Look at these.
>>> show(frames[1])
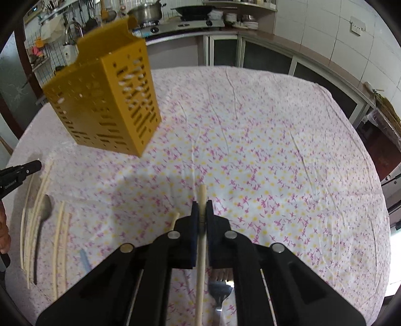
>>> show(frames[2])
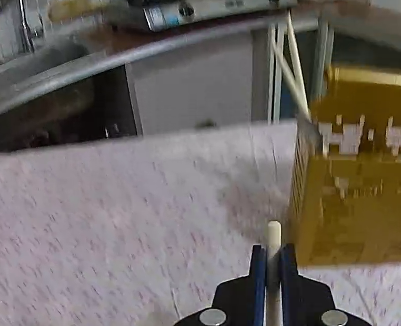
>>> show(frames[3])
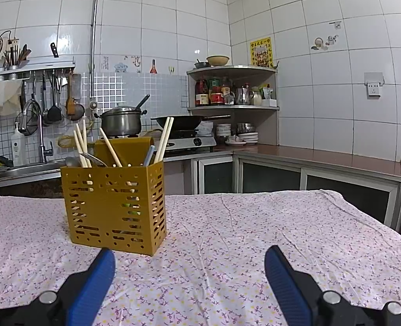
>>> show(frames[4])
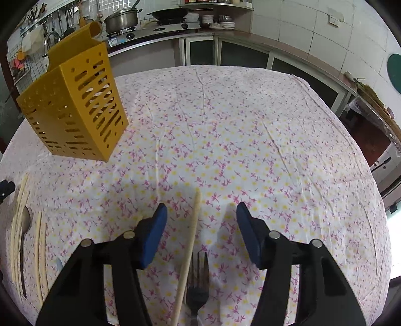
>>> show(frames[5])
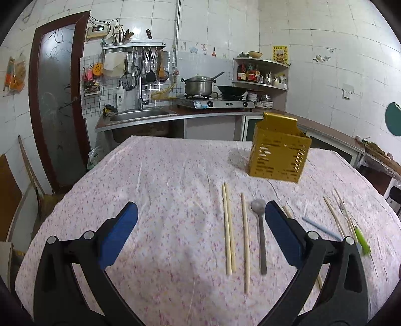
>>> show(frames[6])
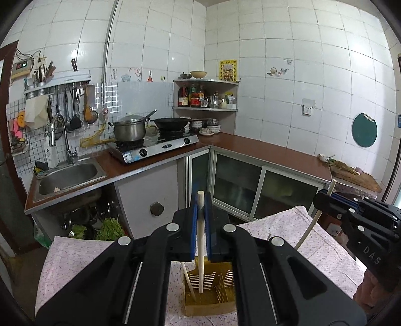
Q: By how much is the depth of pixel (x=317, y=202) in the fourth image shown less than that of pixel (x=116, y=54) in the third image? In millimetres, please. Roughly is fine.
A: 1505
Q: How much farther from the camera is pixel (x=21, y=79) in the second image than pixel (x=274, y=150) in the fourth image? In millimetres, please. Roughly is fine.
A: 678
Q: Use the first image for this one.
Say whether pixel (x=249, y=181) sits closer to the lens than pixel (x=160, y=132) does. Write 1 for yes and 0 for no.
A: 1
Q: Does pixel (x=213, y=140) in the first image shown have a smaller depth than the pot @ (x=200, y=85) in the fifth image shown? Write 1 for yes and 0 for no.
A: 1
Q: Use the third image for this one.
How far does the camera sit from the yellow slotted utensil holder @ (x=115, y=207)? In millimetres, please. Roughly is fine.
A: 332
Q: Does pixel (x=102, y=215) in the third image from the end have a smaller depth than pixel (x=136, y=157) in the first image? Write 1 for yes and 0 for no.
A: 1
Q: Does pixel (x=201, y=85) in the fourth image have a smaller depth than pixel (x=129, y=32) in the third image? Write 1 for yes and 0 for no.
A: 1
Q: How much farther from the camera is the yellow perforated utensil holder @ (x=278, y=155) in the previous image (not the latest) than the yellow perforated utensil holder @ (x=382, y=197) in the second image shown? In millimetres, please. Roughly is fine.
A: 138
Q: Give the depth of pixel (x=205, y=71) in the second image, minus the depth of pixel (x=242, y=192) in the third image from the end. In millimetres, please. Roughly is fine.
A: 1022
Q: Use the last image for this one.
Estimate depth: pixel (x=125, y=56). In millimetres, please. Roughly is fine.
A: 1077
